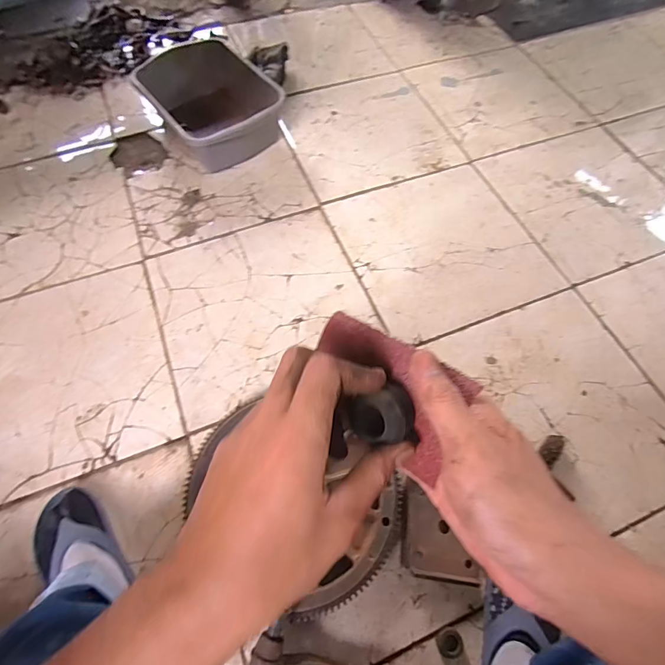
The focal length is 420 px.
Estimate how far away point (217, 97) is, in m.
0.953
